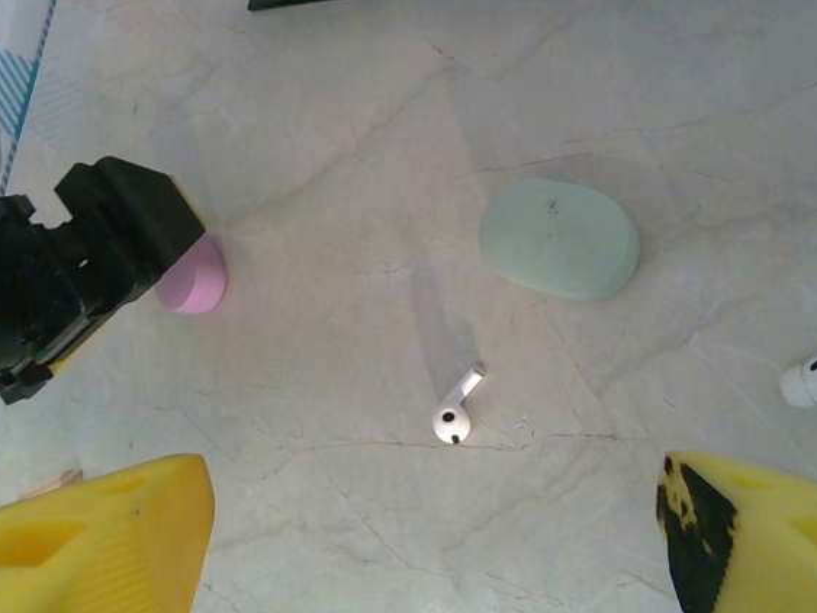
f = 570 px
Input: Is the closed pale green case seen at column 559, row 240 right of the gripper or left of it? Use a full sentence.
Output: In this image, the closed pale green case seen at column 559, row 240 sits on the gripper's right.
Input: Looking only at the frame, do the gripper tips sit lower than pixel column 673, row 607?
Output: No.
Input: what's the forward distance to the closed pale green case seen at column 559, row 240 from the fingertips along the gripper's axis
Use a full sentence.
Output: Only counting the approach direction, the closed pale green case seen at column 559, row 240 is forward of the fingertip plane by 0.120 m.
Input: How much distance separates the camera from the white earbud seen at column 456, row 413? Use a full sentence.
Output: The image puts the white earbud seen at column 456, row 413 at a depth of 0.224 m.
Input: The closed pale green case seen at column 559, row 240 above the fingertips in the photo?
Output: Yes.
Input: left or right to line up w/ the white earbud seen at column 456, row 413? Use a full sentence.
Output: The white earbud seen at column 456, row 413 is positioned to the gripper's right.
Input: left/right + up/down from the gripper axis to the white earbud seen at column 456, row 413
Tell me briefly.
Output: Go 0.011 m right and 0.078 m down.
